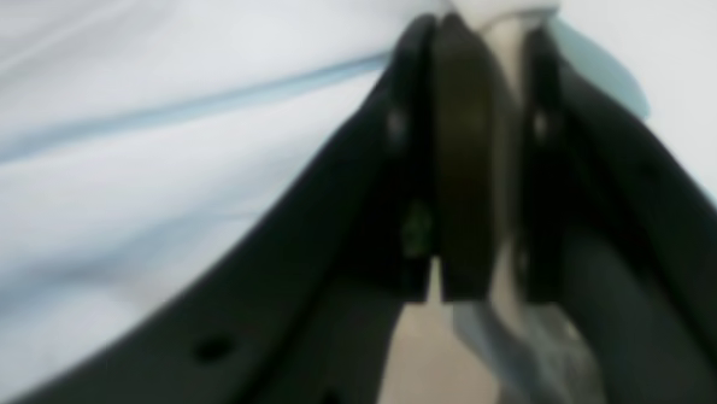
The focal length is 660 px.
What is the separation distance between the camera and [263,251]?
75 millimetres

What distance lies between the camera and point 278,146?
0.164 m

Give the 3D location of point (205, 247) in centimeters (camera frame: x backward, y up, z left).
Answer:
(-17.9, -1.1, 3.7)

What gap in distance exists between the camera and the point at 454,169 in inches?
3.69

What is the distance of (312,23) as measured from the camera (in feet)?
0.511

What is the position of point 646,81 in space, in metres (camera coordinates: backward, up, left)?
(-0.143, 0.028, -0.067)

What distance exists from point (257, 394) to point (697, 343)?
0.124ft

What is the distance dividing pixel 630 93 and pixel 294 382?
0.372 ft

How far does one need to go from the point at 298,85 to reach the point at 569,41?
0.066m

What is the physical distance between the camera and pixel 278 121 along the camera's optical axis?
163 millimetres

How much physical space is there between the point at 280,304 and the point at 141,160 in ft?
0.406

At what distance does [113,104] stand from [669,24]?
0.453ft

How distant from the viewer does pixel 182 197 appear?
17.8 cm

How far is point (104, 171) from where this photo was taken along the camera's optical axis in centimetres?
18.6

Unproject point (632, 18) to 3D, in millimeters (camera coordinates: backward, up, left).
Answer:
(-144, 43, -64)

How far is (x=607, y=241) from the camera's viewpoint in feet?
0.247

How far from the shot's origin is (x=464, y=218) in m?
0.095
